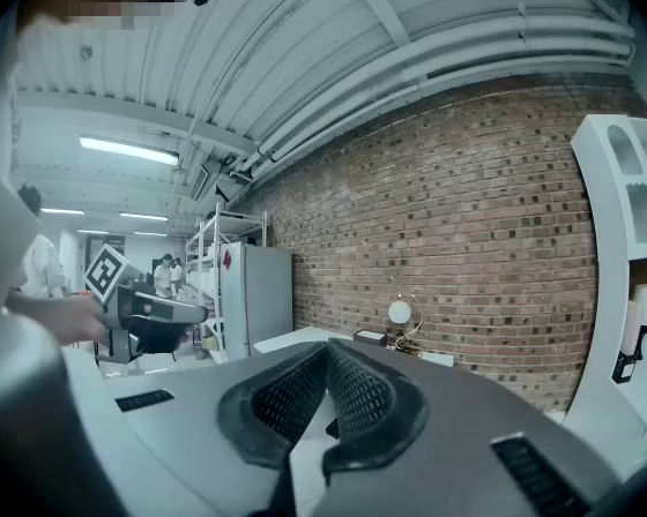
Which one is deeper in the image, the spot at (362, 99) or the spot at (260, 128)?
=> The spot at (260, 128)
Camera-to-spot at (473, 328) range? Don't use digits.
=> Seventy-seven centimetres
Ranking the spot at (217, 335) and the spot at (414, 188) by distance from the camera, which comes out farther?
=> The spot at (217, 335)
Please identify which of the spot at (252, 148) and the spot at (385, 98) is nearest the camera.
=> The spot at (385, 98)
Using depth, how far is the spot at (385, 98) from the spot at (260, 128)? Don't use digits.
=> One hundred forty-four centimetres
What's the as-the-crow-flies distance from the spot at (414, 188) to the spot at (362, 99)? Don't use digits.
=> Seventy-eight centimetres
